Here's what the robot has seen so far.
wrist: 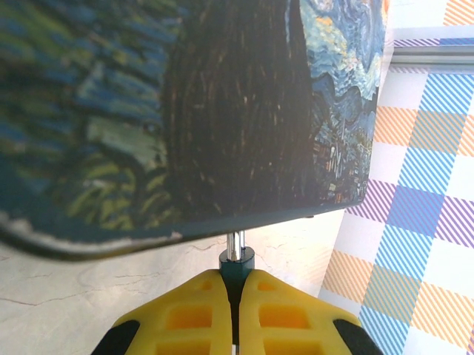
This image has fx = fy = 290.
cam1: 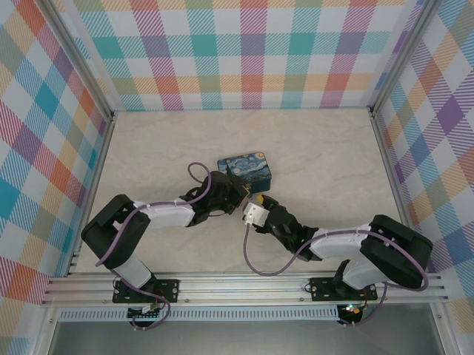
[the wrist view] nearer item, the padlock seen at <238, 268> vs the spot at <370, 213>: padlock seen at <238, 268>
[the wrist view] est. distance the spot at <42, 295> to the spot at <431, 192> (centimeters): 67.8
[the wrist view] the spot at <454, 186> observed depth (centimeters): 57.5
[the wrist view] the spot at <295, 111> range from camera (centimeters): 7.7
